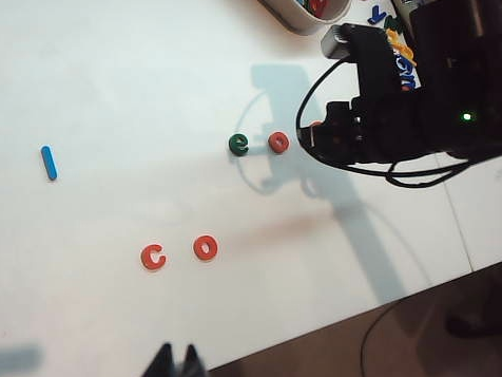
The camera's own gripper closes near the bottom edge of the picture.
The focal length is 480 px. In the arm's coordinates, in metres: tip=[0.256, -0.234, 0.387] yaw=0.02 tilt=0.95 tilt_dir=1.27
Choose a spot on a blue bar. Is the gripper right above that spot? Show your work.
Blue bar: pixel (47, 157)
Where the gripper would land: (34, 356)
Error right in the picture: about -0.017 m (as if seen from straight overhead; perspective puts the point's pixel right of the landing spot)
Error up in the picture: about 0.168 m
Picture right, in the arm's axes = (cos(yaw), sin(yaw)) = (cos(0.02), sin(0.02)) = (1.000, 0.020)
Picture up, in the arm's axes = (-sin(yaw), cos(yaw)) = (-0.020, 1.000)
Move = error right * picture right + error up * picture up = -0.017 * (1.000, 0.020) + 0.168 * (-0.020, 1.000) = (-0.020, 0.168) m
New position = tip + move = (0.256, -0.234) + (-0.020, 0.168) = (0.236, -0.066) m
Distance to move = sqrt((-0.020)^2 + 0.168^2) = 0.169 m
Lined up (within 0.02 m)? 0.169 >= 0.02, so no
